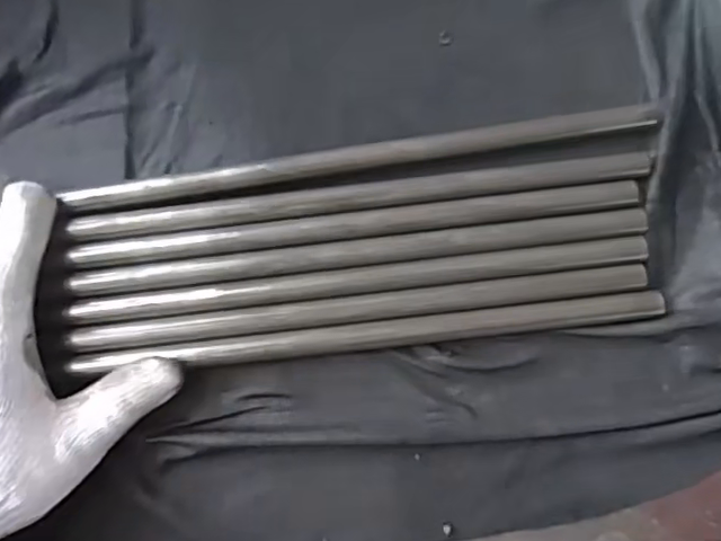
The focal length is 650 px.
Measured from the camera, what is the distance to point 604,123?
0.333 m

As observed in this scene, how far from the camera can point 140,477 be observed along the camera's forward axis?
1.044ft

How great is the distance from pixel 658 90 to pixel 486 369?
0.174 metres

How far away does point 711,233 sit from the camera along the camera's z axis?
0.330 meters

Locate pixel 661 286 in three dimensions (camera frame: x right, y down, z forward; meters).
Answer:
(0.155, 0.008, 0.332)

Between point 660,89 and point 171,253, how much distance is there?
270 mm

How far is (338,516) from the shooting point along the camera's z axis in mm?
317

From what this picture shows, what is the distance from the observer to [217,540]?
0.322 m

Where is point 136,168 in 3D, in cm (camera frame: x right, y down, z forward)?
(-12.0, -5.5, 34.6)

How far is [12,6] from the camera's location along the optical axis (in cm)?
35.5

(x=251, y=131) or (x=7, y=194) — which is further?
(x=251, y=131)

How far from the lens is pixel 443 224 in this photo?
329 millimetres

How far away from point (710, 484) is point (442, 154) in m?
0.211

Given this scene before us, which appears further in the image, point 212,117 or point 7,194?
point 212,117

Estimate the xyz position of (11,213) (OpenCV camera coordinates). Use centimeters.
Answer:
(-16.8, -2.7, 31.0)

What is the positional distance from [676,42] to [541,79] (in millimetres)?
72

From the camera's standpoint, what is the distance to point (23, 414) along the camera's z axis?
0.945 ft

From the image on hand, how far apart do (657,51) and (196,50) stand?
24.9 centimetres

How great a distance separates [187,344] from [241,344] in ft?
0.087

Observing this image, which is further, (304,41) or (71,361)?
(304,41)

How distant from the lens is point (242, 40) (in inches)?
13.99
